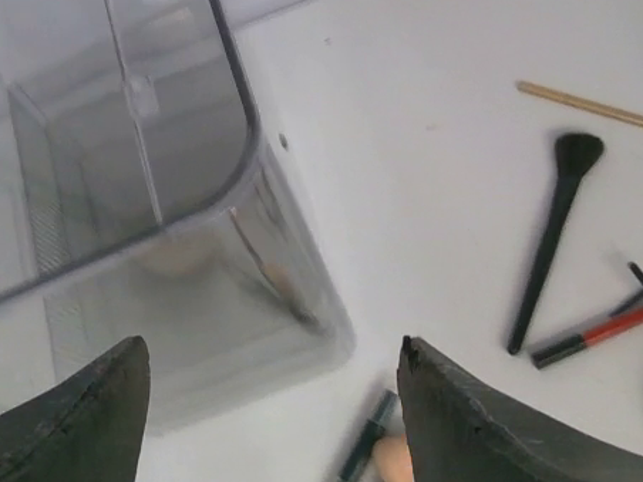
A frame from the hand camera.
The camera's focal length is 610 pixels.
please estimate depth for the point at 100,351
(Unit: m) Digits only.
0.521
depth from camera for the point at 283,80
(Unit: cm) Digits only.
59.0
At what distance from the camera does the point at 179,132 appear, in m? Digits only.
0.583
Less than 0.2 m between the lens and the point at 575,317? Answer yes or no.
no
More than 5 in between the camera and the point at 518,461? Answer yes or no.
no
